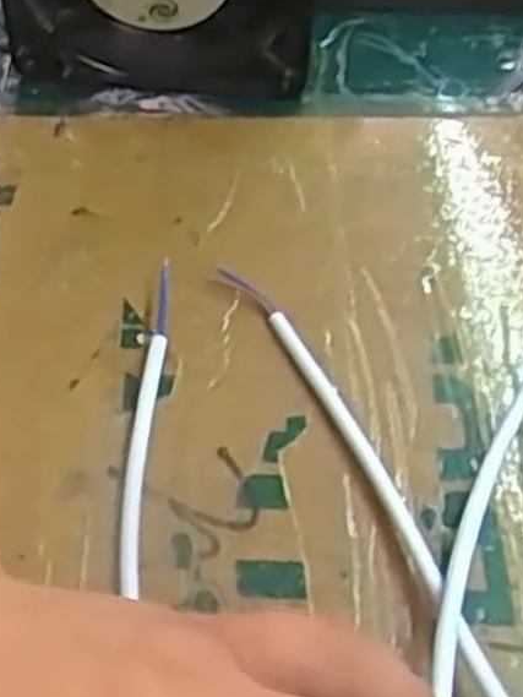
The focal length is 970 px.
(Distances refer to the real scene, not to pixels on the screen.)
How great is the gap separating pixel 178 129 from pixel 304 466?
5.99 inches

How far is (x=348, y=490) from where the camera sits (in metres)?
0.287

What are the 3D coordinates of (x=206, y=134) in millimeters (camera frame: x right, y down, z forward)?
(-21, -84, 374)

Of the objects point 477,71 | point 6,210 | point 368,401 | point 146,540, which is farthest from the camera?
point 477,71

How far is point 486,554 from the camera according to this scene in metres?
0.278

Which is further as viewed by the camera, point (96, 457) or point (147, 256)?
point (147, 256)

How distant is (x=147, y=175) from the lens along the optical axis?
14.12 inches

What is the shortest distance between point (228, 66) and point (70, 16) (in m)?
0.066

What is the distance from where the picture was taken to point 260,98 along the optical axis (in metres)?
0.386

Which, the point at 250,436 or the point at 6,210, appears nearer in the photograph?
the point at 250,436

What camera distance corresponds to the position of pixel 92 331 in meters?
0.314

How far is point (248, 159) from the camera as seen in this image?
0.364 metres

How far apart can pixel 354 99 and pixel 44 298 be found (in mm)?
152

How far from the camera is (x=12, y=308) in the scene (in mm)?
318

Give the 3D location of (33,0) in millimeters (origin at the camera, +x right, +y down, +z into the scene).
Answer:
(-89, -136, 365)

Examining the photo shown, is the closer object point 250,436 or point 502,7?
point 250,436

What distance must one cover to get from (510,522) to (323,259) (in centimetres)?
10.4

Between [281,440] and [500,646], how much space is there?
7.9 centimetres

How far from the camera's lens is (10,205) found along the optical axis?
0.344 metres

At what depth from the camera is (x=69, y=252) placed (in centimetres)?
33.5

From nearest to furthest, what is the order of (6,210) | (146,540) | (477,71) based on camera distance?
(146,540) → (6,210) → (477,71)

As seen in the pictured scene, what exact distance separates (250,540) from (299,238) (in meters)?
0.112

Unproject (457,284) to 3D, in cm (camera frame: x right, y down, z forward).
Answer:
(6.4, -2.2, 33.1)
